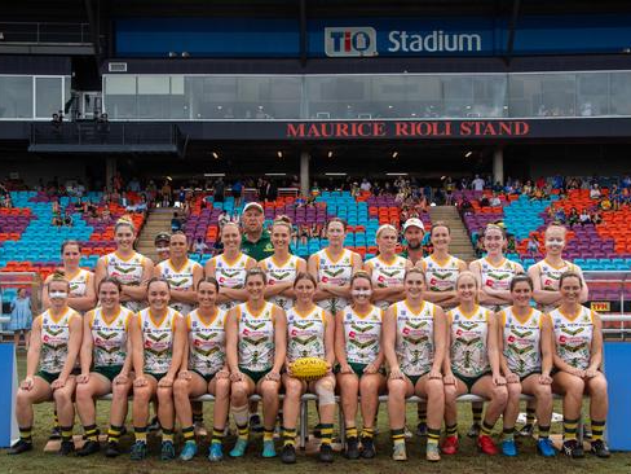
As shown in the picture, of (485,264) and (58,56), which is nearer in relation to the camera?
(485,264)

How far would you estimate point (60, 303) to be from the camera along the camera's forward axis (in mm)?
7612

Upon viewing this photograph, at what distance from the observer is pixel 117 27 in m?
33.1

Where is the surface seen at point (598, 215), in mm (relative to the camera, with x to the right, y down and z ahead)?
(9022, -681, 26667)

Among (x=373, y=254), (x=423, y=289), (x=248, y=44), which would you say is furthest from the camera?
(x=248, y=44)

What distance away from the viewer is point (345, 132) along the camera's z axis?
30397mm

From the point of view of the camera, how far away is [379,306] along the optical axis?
8166mm

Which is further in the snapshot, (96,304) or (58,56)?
(58,56)

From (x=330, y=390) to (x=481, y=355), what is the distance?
1419 mm

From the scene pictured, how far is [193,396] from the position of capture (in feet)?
24.1

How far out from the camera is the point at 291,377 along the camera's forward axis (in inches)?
285

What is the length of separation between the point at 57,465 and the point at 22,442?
70cm

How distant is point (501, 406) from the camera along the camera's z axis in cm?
720

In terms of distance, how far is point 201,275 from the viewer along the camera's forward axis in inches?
322

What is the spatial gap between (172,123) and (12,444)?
23.2m

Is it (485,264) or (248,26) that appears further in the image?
(248,26)

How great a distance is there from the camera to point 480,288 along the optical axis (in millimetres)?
8103

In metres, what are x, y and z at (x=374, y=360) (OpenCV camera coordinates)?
(0.52, 1.10, 7.43)

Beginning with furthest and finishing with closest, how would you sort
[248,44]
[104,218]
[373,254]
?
[248,44] > [104,218] > [373,254]

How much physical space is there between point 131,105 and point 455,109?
11.8 m

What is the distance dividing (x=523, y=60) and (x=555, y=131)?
9.42 feet

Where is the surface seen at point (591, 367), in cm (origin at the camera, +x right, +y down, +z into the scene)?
(242, 114, 731)

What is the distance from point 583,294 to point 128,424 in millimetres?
4767
